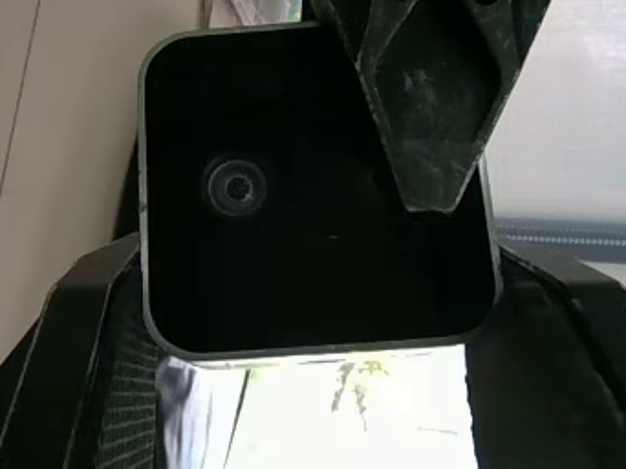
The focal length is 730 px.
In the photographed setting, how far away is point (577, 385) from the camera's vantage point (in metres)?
0.073

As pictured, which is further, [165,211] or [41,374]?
[165,211]

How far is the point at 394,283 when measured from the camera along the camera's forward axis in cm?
8.8

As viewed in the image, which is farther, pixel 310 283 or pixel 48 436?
pixel 310 283

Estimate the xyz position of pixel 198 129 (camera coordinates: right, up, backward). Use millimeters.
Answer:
(-15, 14, -91)

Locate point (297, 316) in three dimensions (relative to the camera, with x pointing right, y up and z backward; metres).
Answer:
(-0.002, -0.010, -0.088)

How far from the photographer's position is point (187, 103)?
9.2 centimetres

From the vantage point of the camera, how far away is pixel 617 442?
67mm

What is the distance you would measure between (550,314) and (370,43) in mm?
35

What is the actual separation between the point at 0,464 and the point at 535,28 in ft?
0.218

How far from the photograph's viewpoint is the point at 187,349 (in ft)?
0.283

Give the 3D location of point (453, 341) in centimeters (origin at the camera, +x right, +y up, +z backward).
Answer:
(1.6, -1.3, -8.8)

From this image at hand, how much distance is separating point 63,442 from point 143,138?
4.3cm

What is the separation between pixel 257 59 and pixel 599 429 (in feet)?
0.189

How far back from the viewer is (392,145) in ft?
0.275

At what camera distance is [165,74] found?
9.4 centimetres

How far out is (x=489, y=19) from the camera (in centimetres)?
7.4

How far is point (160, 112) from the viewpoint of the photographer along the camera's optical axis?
0.092 metres

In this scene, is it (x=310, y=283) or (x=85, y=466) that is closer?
(x=85, y=466)
